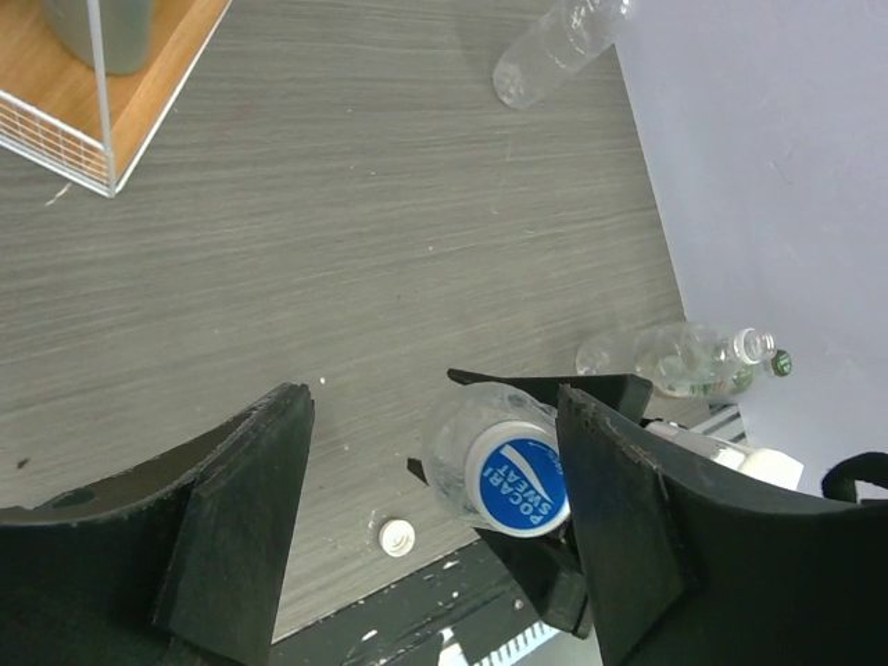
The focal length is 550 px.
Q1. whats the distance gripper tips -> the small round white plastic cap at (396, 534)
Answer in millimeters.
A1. I'd put it at 373 millimeters.

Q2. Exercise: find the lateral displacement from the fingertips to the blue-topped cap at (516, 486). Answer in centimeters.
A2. About 2.3 centimeters to the right, I think.

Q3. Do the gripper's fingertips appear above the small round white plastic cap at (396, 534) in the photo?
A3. Yes.

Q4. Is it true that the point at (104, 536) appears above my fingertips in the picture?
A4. No.

